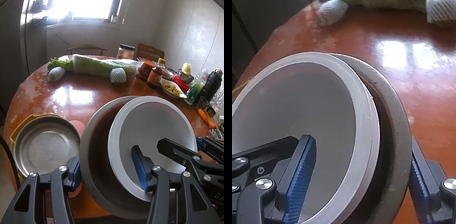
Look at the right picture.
Input: Pixel (368, 148) closer than 200 millimetres to the lens?
Output: Yes
Input: Relative to the camera, is the metal bowl at pixel (393, 109) nearer than pixel (286, 91)?
Output: Yes
Input: Any idea how far the metal bowl at pixel (393, 109) is from pixel (386, 139)?
Output: Approx. 15 millimetres
Input: How far from pixel (263, 186) is pixel (286, 91)?
Output: Approx. 81 millimetres
Input: I'd like the distance from the camera to pixel (318, 121).
Output: Approx. 148 millimetres
Input: Find which of pixel (263, 186) and pixel (386, 139) lies farther from the camera.
Output: Pixel (386, 139)
